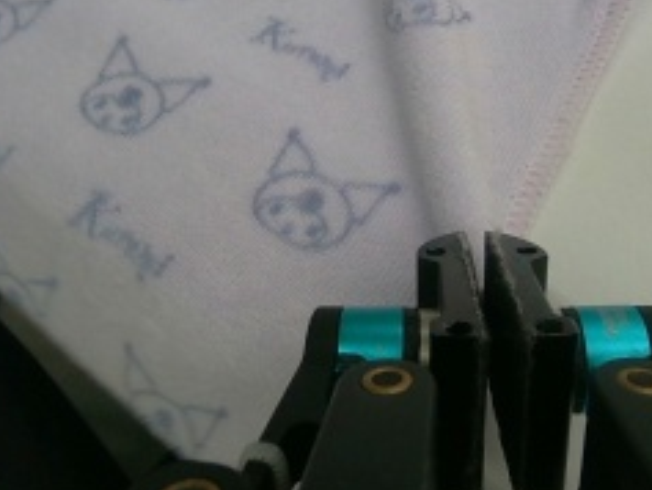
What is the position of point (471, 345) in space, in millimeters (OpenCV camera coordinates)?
(19, 13, 74)

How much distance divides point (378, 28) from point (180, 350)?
8.7 centimetres

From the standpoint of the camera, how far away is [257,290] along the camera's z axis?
11.5 cm

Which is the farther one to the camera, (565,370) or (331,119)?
(331,119)

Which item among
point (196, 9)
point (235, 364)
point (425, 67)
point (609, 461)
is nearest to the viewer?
point (609, 461)

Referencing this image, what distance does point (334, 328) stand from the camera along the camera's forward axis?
0.266 ft

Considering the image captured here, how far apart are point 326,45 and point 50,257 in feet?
0.25

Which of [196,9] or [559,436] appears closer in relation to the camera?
[559,436]

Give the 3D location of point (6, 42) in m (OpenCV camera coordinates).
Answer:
(-0.082, -0.053, 0.171)

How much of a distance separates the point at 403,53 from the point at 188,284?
0.07 metres

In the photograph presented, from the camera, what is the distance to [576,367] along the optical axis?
73mm

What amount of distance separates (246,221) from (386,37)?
56mm

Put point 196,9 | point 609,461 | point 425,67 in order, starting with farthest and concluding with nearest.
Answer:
point 196,9, point 425,67, point 609,461

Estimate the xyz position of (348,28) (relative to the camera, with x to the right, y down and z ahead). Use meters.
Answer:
(0.006, -0.053, 0.150)

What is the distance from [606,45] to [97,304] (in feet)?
0.40

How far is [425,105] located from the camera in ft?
0.40

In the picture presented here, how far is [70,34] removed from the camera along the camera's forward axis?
0.552 ft

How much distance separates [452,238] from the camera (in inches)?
3.93

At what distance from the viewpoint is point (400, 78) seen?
13.1 centimetres

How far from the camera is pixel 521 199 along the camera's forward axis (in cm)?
11.3

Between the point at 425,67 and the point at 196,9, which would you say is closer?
the point at 425,67

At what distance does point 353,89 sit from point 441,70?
0.02 metres

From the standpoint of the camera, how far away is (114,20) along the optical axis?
0.551ft
